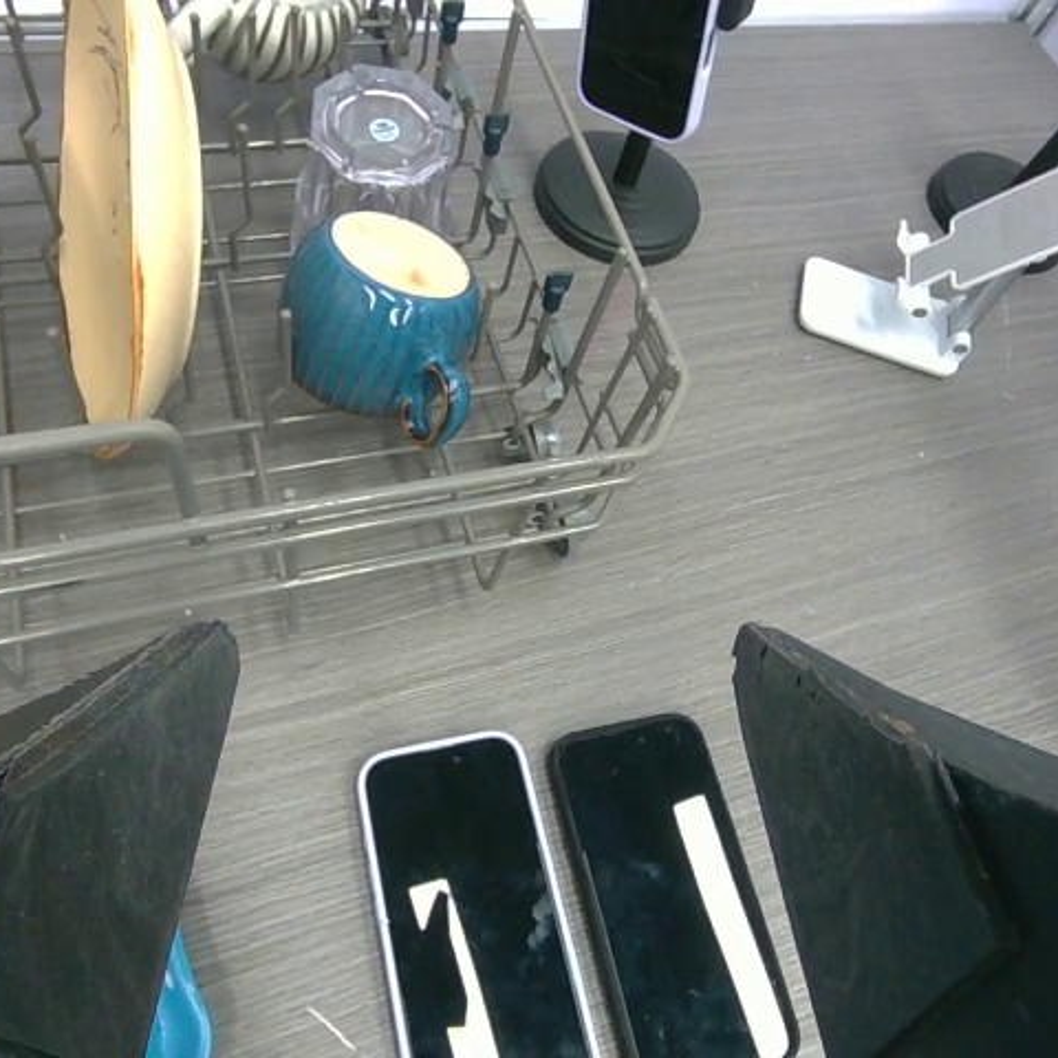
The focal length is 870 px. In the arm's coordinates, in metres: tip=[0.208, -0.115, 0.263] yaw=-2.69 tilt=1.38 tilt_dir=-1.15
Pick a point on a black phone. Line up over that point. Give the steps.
Black phone: pixel (684, 948)
Where the gripper would land: (386, 852)
Error right in the picture ≈ 0.126 m
Error up in the picture ≈ -0.037 m
Picture right, in the arm's axes = (cos(yaw), sin(yaw)) = (cos(-2.69), sin(-2.69)) = (-0.900, -0.436)
Picture up, in the arm's axes = (-sin(yaw), cos(yaw)) = (0.436, -0.900)
Move = error right * picture right + error up * picture up = 0.126 * (-0.900, -0.436) + (-0.037) * (0.436, -0.900) = (-0.130, -0.022) m
New position = tip + move = (0.208, -0.115) + (-0.130, -0.022) = (0.078, -0.137) m
Distance to move = sqrt((-0.130)^2 + (-0.022)^2) = 0.132 m
Lined up before moving (within 0.02 m)? 0.132 >= 0.02, so no
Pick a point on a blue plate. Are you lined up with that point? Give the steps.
Blue plate: pixel (179, 1026)
Where the gripper would land: (386, 852)
Error right in the picture ≈ -0.072 m
Error up in the picture ≈ -0.063 m
Picture right, in the arm's axes = (cos(yaw), sin(yaw)) = (cos(-2.69), sin(-2.69)) = (-0.900, -0.436)
Picture up, in the arm's axes = (-sin(yaw), cos(yaw)) = (0.436, -0.900)
Move = error right * picture right + error up * picture up = -0.072 * (-0.900, -0.436) + (-0.063) * (0.436, -0.900) = (0.037, 0.088) m
New position = tip + move = (0.208, -0.115) + (0.037, 0.088) = (0.245, -0.027) m
Distance to move = sqrt(0.037^2 + 0.088^2) = 0.095 m
Lined up (within 0.02 m)? 0.095 >= 0.02, so no
